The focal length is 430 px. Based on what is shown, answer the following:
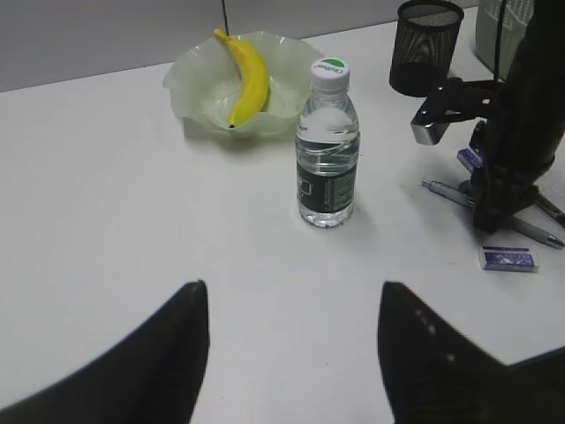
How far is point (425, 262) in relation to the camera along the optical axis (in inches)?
16.46

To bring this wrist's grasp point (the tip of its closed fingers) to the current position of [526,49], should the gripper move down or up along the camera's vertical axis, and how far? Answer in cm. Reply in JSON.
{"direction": "up", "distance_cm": 13.5}

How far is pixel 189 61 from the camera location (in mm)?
599

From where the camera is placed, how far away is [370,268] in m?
0.42

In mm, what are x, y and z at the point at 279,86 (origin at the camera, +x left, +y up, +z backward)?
(5, 157, -629)

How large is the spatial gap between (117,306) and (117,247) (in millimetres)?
69

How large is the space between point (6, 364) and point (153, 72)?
0.46 m

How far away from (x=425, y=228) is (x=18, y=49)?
1.952 ft

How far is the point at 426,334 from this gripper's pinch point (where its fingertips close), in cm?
4.2

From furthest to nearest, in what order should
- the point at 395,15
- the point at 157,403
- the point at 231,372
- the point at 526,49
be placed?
the point at 395,15
the point at 231,372
the point at 526,49
the point at 157,403

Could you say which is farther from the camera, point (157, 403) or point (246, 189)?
point (246, 189)

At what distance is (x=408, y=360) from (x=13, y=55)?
706 mm

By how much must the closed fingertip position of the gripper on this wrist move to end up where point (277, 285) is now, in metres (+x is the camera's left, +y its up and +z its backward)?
(0.007, -0.053, -0.286)

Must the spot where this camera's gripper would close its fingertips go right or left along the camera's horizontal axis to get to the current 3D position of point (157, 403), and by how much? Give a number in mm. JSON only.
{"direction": "left", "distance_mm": 25}

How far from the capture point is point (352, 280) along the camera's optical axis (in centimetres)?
40.8

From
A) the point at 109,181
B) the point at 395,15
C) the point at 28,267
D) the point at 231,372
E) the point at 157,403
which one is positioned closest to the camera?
the point at 157,403

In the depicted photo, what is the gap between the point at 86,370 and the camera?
0.251 ft

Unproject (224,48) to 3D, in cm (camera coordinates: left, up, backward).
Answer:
(8.3, 20.9, -62.2)

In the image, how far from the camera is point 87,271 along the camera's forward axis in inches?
16.79

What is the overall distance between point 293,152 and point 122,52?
1.080 ft

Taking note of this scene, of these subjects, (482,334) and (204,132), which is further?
(204,132)

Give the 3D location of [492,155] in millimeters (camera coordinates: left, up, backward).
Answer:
(-179, 34, -374)

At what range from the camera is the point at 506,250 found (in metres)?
0.41

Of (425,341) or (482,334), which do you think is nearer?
(425,341)

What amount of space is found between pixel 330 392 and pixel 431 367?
286mm

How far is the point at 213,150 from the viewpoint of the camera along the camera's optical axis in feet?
1.79

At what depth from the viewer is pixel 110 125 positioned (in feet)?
1.93
